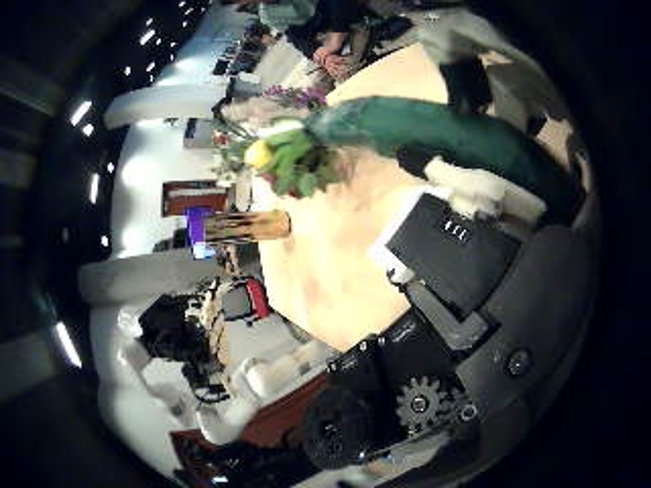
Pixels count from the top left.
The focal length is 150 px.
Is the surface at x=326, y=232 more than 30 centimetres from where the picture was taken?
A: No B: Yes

B

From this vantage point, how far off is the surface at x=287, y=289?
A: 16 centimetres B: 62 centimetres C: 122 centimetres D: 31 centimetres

B

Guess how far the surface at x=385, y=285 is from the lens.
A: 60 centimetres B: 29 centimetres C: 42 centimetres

B

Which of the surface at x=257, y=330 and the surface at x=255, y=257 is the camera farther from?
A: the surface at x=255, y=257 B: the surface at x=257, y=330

A

